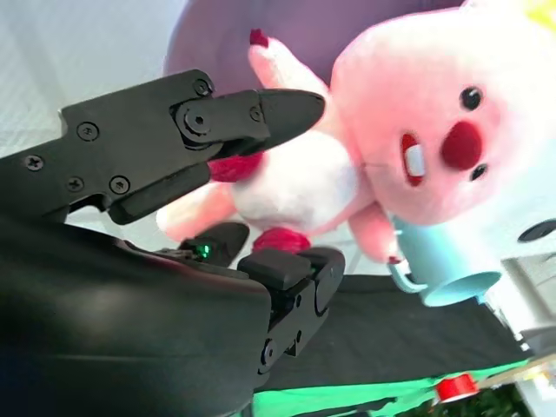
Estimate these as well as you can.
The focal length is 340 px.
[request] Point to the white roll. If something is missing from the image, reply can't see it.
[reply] can't see it
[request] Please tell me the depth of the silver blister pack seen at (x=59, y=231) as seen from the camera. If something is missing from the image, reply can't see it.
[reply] can't see it
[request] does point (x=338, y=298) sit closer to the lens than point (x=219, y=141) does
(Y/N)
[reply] N
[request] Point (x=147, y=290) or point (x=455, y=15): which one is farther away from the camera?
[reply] point (x=455, y=15)
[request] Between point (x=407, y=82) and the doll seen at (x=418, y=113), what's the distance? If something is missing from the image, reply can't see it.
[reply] 1.4 cm
